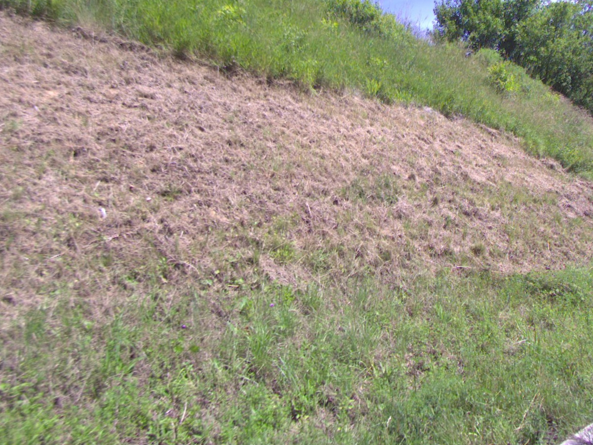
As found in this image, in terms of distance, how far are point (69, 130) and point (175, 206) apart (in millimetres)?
1189

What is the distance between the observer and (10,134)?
13.7ft

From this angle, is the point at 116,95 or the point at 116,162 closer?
the point at 116,162

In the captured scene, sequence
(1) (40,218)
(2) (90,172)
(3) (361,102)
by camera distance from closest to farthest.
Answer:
(1) (40,218)
(2) (90,172)
(3) (361,102)

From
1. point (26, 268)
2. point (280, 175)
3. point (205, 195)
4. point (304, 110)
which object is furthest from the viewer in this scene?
point (304, 110)

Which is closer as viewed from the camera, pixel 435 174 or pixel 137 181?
pixel 137 181

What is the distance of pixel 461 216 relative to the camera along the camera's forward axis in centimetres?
626

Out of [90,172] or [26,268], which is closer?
[26,268]

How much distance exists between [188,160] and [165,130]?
1.66 feet

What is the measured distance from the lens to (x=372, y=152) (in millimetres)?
6719

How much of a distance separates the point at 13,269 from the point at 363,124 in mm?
5481

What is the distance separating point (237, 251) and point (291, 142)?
2343 mm

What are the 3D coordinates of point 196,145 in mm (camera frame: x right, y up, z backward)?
(-1027, 767, -5123)

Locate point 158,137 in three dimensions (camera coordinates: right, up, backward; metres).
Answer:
(-1.37, 0.83, -5.00)

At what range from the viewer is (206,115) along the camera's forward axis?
571cm

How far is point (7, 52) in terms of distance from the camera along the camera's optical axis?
505 centimetres

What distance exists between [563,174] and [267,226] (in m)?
8.33

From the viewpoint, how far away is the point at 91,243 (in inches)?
142

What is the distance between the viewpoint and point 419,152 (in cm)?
749

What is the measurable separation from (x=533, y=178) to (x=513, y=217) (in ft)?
7.62

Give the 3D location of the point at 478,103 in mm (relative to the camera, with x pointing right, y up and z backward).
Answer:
(4129, 2604, -10462)

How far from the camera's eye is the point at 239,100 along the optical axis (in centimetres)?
636

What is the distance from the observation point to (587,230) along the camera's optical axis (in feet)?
24.7
